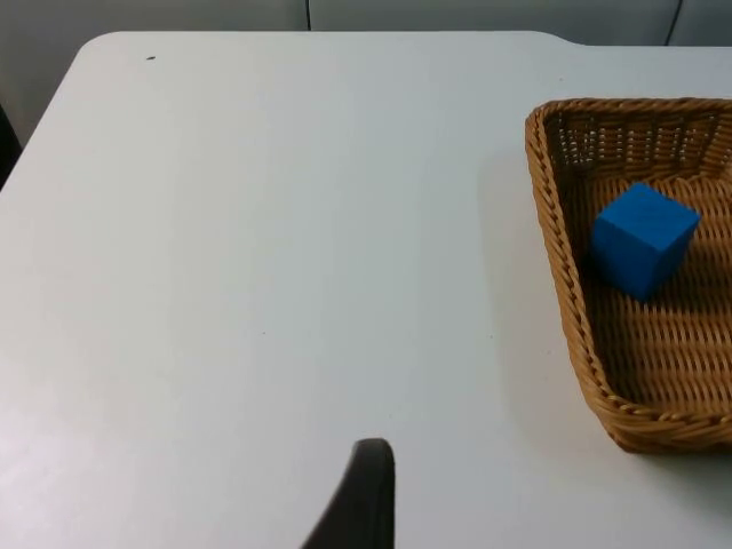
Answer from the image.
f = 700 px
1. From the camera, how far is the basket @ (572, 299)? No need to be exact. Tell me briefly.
About 43 cm from the camera.
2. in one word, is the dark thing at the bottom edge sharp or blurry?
blurry
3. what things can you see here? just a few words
white table, wicker basket, blue cube, dark blurry finger-like tip
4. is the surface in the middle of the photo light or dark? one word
light
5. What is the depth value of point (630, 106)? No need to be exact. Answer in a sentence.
The depth is 56 cm.
